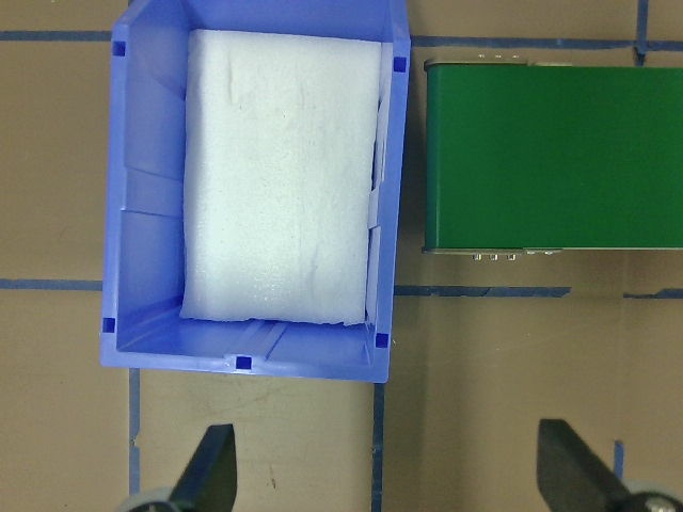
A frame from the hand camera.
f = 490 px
Checking: how far is the blue bin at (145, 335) from my camera right now? Answer: 38.2 cm
How far is the blue bin laterally from where the fingertips are? Answer: 16.8 cm to the left
how much left or right till im lined up with the white foam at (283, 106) Answer: 6.9 cm to the left
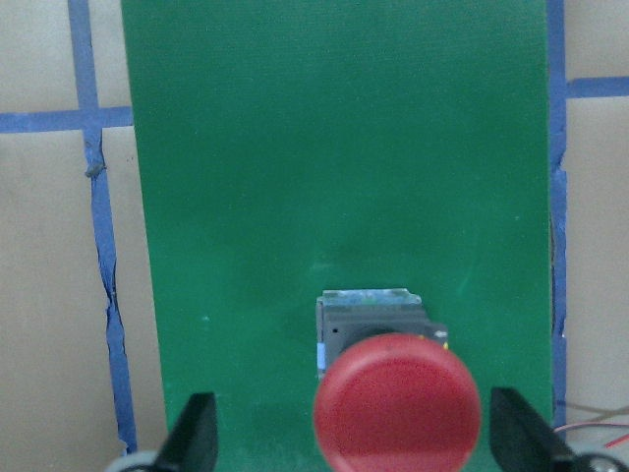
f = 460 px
Checking: how far is the red button from my camera right now? Answer: 12.6 cm
How far is the red button laterally from where the fingertips are? Answer: 1.1 cm to the right
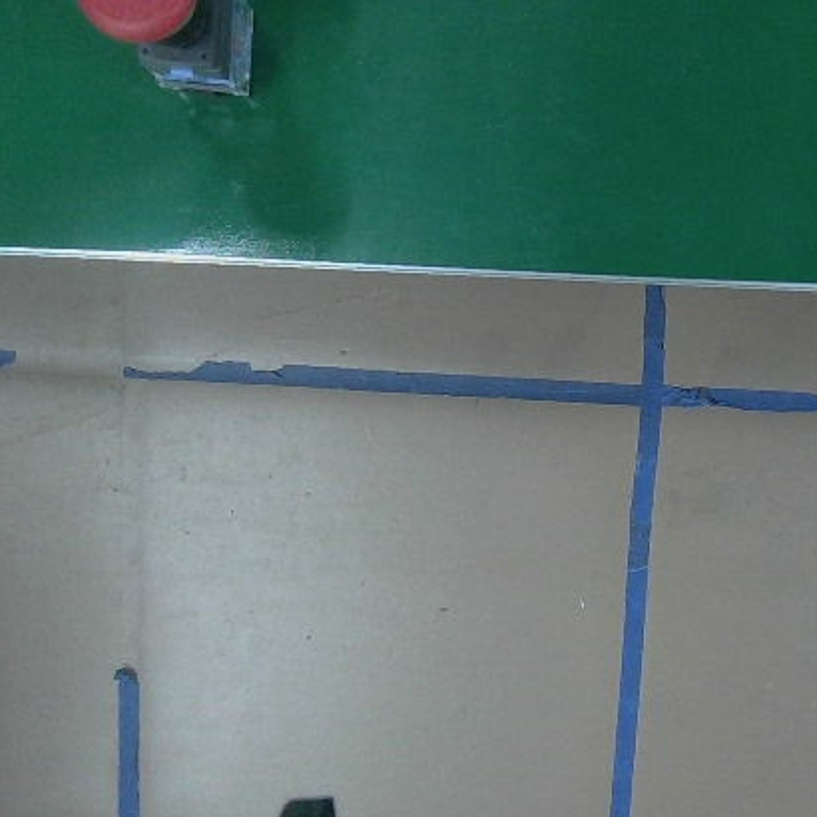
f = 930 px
Checking: how far is the red button from my camera right now? Answer: 29.3 cm
How far is the red button laterally from where the fingertips are? Answer: 13.9 cm to the left
